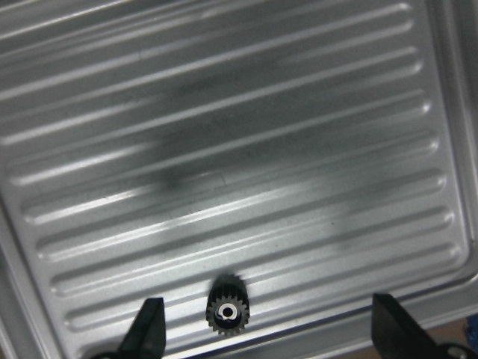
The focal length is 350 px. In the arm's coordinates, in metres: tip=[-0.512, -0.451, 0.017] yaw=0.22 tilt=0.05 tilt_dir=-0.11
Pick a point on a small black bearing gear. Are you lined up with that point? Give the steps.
Small black bearing gear: pixel (228, 315)
Going straight down, the gripper lands at: (262, 290)
Offset right in the image ≈ -0.018 m
Offset up in the image ≈ -0.008 m
Image right, in the arm's axes = (cos(yaw), sin(yaw)) = (cos(0.22), sin(0.22)) = (0.976, 0.218)
Image up, in the arm's axes = (-sin(yaw), cos(yaw)) = (-0.218, 0.976)
Move = offset right × image right + offset up × image up = -0.018 × (0.976, 0.218) + (-0.008) × (-0.218, 0.976) = (-0.016, -0.012) m
Target = tip + move = (-0.512, -0.451) + (-0.016, -0.012) = (-0.528, -0.463) m
Length of the move = √((-0.016)² + (-0.012)²) = 0.02000 m
Lined up (within 0.02 m)? 0.02000 ≥ 0.02, so no
